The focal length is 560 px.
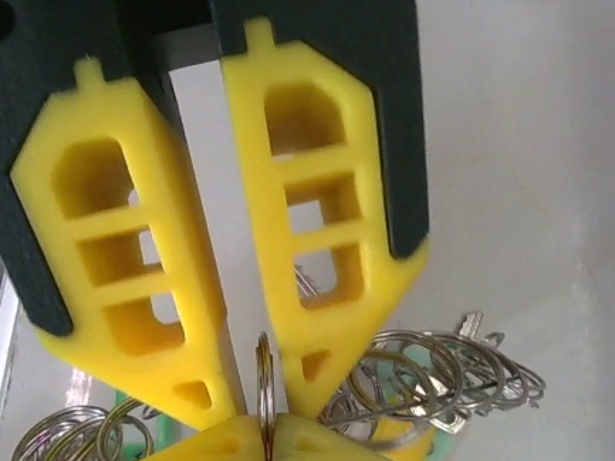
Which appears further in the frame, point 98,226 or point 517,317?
point 517,317

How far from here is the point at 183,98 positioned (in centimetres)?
27.1

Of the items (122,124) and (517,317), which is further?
(517,317)

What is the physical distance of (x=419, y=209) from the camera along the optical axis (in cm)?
8.5

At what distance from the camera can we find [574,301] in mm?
249

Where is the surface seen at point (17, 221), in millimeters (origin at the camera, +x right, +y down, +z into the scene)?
(-40, -1, 75)

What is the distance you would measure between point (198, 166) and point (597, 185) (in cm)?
18.4

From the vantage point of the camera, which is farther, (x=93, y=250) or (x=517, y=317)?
(x=517, y=317)

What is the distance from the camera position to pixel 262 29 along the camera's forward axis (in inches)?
2.87

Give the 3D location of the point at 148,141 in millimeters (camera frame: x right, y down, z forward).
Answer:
(-22, -12, 75)

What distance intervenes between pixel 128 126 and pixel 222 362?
39 mm

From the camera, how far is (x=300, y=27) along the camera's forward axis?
74 millimetres

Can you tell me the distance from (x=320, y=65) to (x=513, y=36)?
9.74 inches

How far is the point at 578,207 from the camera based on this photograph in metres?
0.263

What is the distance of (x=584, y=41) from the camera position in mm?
290

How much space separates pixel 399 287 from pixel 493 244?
7.10 inches

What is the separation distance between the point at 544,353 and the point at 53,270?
0.218 metres

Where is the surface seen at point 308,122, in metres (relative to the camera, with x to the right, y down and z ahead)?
(0.000, -0.017, 0.087)

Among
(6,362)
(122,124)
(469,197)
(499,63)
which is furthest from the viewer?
(499,63)

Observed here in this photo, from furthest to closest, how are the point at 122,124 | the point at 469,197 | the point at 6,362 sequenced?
1. the point at 469,197
2. the point at 6,362
3. the point at 122,124

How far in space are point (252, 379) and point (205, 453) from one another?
16.0 cm

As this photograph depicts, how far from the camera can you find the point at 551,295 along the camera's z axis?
25.0cm

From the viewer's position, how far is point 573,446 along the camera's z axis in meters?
0.231
